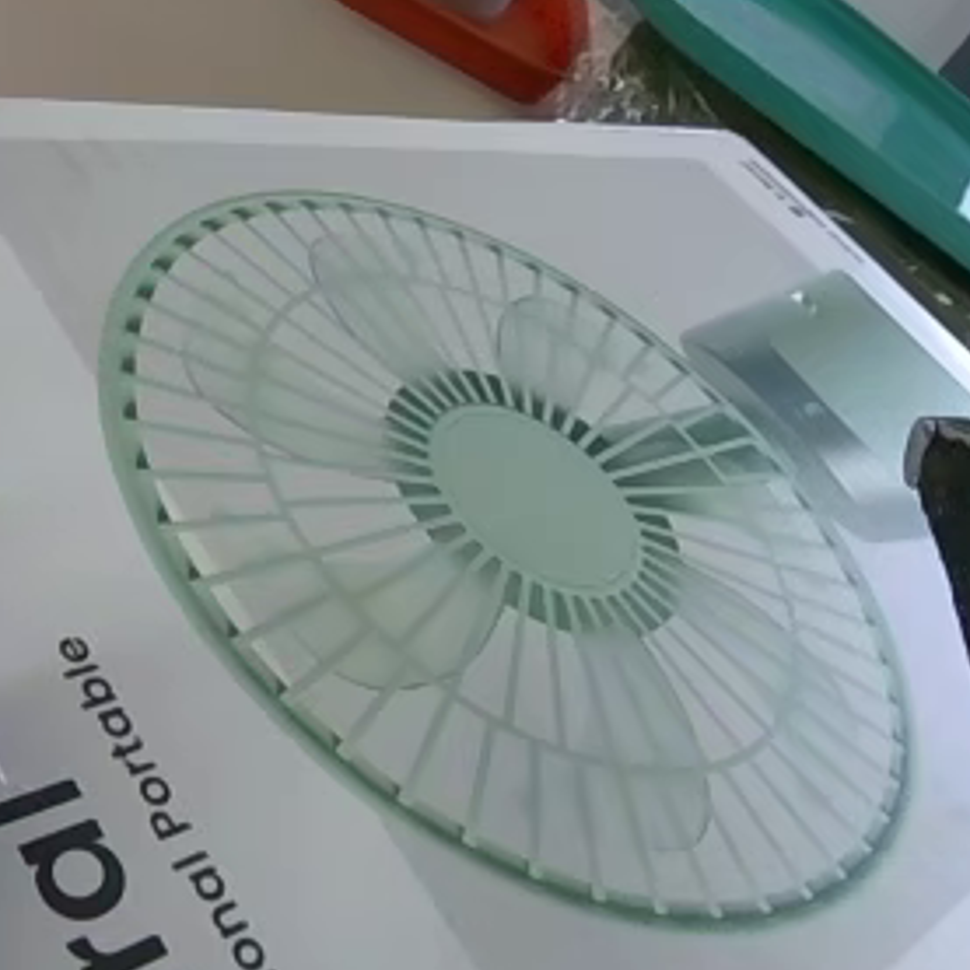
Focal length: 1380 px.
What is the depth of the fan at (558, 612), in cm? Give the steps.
Real size ≈ 11.2 cm
Edges: (173, 227), (834, 888)
Size in pixels = √((834 - 173)² + (888 - 227)²) = 935 px
Distance from the camera = focal length · real size / size in pixels = 1380 · 11.2 / 935 = 16.5 cm
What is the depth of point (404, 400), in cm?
17.9
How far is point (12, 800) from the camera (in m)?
0.111
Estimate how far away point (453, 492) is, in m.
0.170
